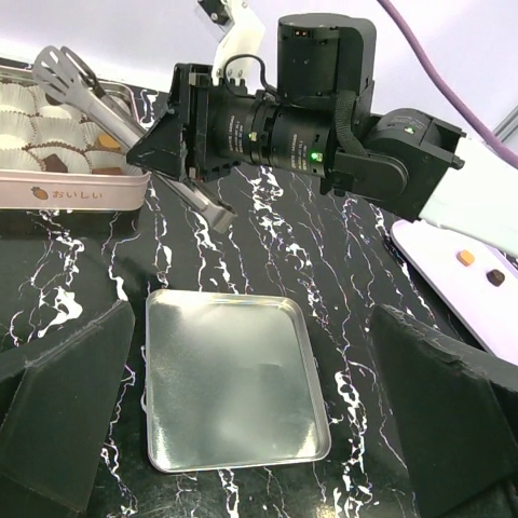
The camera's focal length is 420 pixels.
In this image, the chocolate seen at (53, 162) sits on the gripper's left.
To be level with the chocolate seen at (53, 162), the gripper must still advance 12.5in.
